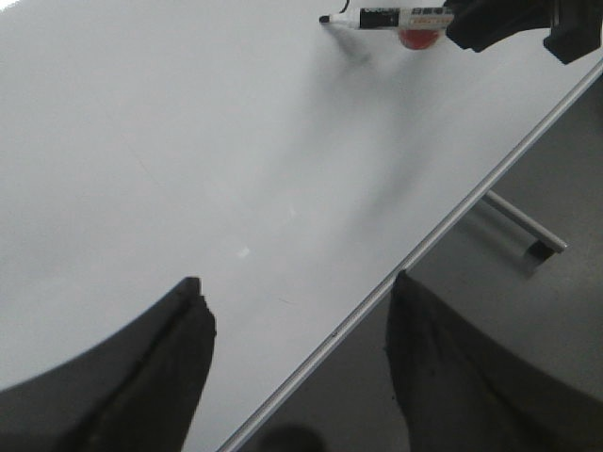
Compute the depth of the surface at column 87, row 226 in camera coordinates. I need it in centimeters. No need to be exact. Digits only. 29
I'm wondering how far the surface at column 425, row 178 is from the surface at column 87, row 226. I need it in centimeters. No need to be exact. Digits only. 31
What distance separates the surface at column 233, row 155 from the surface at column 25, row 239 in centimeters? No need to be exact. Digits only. 14
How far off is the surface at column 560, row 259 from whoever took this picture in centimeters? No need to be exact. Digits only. 123
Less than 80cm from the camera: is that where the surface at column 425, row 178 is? Yes
